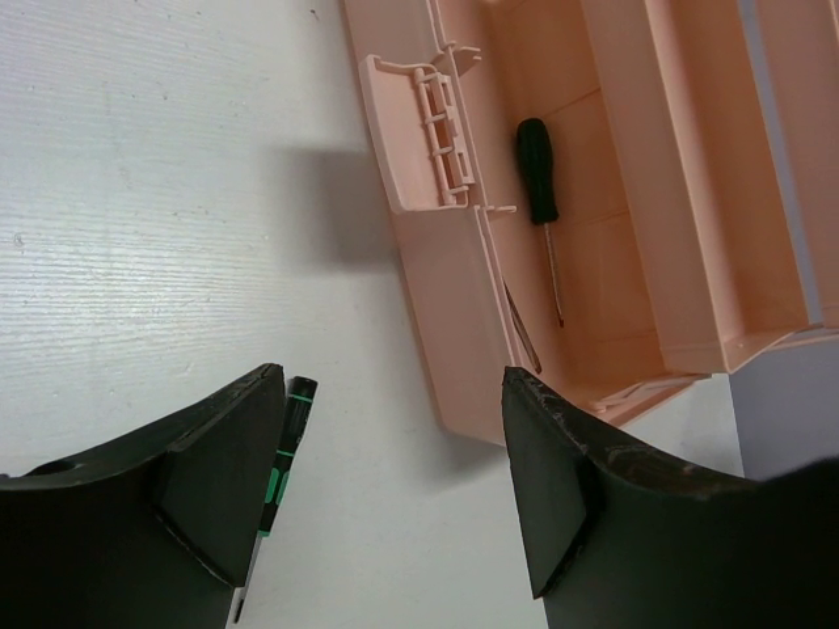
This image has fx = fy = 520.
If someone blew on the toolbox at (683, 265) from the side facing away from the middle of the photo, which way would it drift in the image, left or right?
left
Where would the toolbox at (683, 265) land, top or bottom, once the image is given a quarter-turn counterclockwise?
top
